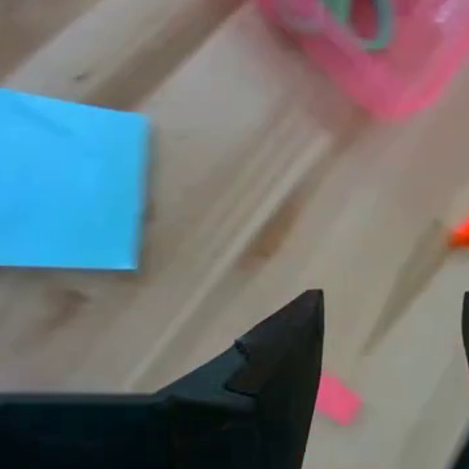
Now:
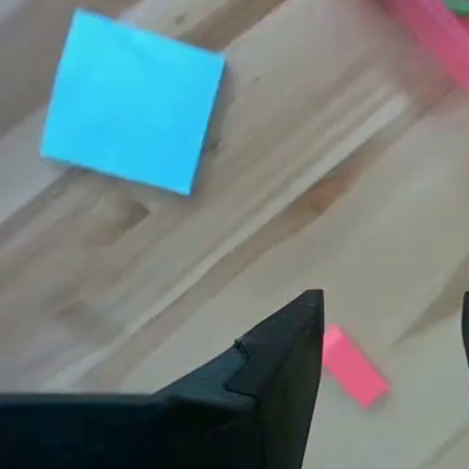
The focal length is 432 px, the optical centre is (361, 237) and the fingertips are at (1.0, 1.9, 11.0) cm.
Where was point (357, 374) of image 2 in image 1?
[331, 393]
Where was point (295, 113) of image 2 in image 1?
[228, 164]
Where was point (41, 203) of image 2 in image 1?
out of view
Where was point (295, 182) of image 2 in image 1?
[241, 234]
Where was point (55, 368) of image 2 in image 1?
out of view
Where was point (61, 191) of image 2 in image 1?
out of view
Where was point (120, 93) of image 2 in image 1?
[25, 172]
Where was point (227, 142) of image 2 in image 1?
[163, 206]
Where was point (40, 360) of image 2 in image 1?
out of view
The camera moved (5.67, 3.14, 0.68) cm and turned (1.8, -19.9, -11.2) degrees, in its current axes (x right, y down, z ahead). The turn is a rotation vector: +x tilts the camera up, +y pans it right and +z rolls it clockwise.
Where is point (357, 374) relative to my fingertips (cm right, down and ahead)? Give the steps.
Same point in image 1: (331, 393)
Lens distortion: small
With the camera's turn undone = (331, 393) rotated by (-1.8, 19.9, 11.2) degrees = (451, 419)
Disparity in x = 451 - 357 = 94 px
Pixels from centre = 451 - 361 = 90 px
Depth = (focal length * move right - pixels from centre * move ahead) / disparity = (432 * 5.67 - 90 * 0.68) / 94 = (2449.44 - 61.2) / 94 = 2388.24 / 94 = 25.4 cm
Right of the camera = (x - centre x) * depth / focal length = (357 - 361) * 25.4 / 432 = -0.2 cm
Down from the camera = (y - centre y) * depth / focal length = (374 - 237) * 25.4 / 432 = 8.1 cm
From the fingertips = (right, down, depth) - fingertips = (-0.2, 8.1, 25.4) - (1.0, 1.9, 11.0) = (-1.2, 6.2, 14.4) cm
Between the fingers? no
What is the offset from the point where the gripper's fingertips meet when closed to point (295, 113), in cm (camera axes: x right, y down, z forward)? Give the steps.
Same point in image 1: (228, 164)
Lens distortion: small
With the camera's turn undone = (228, 164) rotated by (-1.8, 19.9, 11.2) degrees = (396, 171)
Disparity in x = 396 - 295 = 101 px
Pixels from centre = 396 - 361 = 35 px
Depth = (focal length * move right - pixels from centre * move ahead) / disparity = (432 * 5.67 - 35 * 0.68) / 101 = (2449.44 - 23.8) / 101 = 2425.64 / 101 = 24.0 cm
Right of the camera = (x - centre x) * depth / focal length = (295 - 361) * 24.0 / 432 = -3.7 cm
Down from the camera = (y - centre y) * depth / focal length = (113 - 237) * 24.0 / 432 = -6.9 cm
From the fingertips = (right, down, depth) - fingertips = (-3.7, -6.9, 24.0) - (1.0, 1.9, 11.0) = (-4.7, -8.8, 13.0) cm
Between the fingers? no
